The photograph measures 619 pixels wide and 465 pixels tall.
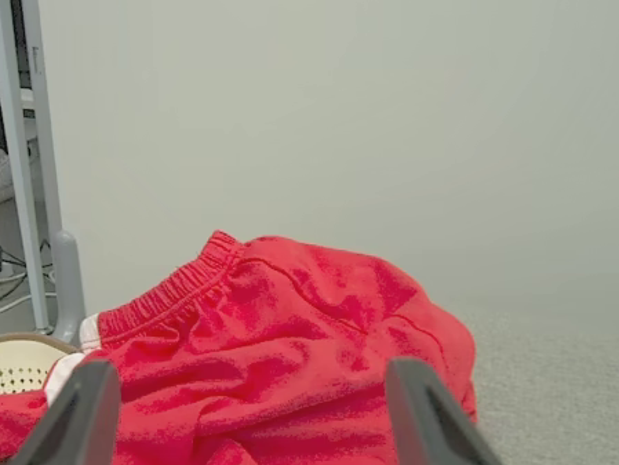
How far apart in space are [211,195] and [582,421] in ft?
2.108

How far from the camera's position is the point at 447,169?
2.691ft

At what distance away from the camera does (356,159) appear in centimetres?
84.8

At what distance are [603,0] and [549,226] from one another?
0.240 m

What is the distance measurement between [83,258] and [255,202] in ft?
0.995

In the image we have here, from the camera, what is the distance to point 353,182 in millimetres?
857

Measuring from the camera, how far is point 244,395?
0.257 meters

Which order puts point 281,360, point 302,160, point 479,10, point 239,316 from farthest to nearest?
point 302,160 > point 479,10 > point 239,316 > point 281,360

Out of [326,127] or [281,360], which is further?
[326,127]

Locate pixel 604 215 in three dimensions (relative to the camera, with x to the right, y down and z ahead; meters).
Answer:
(0.331, -0.017, 0.784)

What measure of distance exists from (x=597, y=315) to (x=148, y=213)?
60.1cm

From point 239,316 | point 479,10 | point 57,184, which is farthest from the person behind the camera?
point 57,184

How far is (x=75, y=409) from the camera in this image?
8.7 cm

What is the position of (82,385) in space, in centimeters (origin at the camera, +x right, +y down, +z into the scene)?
(-3.2, 2.2, 9.2)

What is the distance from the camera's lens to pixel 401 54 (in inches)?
31.46

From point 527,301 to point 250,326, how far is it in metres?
0.597

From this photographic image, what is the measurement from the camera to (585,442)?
33.8cm

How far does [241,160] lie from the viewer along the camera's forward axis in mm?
890

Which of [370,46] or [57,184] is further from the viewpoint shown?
[57,184]

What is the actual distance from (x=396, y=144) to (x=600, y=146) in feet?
0.729

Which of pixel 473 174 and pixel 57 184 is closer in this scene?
pixel 473 174

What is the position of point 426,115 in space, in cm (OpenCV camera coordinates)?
(13.4, -13.3, 81.0)

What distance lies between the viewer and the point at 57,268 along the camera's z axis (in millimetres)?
1026
